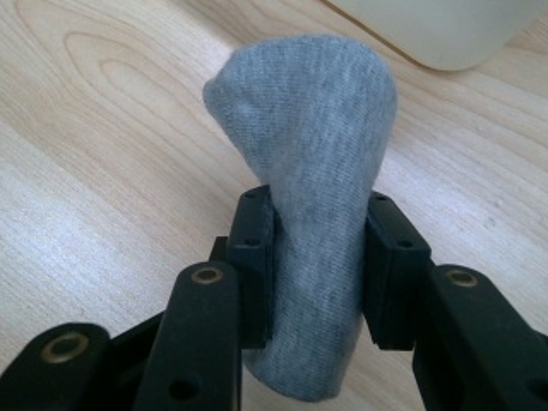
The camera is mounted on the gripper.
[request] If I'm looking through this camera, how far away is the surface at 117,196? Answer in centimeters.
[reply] 16
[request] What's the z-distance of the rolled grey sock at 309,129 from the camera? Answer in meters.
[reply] 0.08
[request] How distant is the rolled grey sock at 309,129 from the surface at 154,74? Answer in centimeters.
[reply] 11
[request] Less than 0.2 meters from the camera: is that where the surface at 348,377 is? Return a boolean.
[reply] True
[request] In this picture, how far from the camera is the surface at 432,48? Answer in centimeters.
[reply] 15
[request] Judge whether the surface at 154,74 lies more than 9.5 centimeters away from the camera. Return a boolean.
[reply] True
